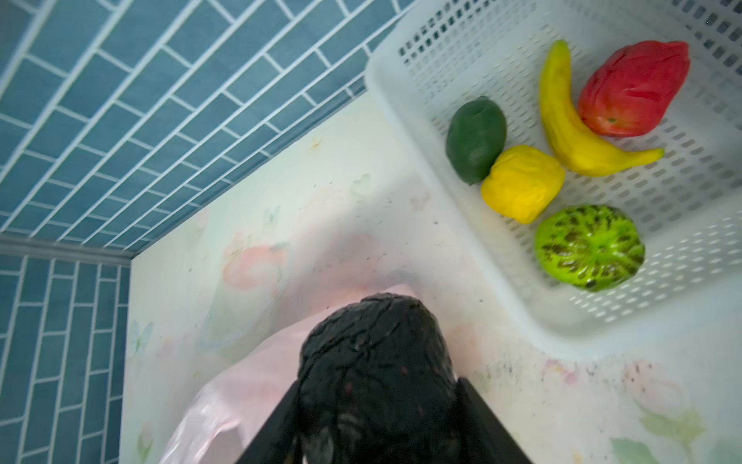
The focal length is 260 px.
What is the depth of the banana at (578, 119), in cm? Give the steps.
True size ≈ 12.4 cm
Endpoints: (539, 76), (624, 169)
Size in the image = √((624 − 539)² + (169 − 76)²) = 126 px
Distance from the camera = focal length × true size / size in the image = 260 × 12.4 / 126 = 25.6 cm
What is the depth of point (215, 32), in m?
0.338
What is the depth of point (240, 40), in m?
0.354
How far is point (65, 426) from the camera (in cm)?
55.7
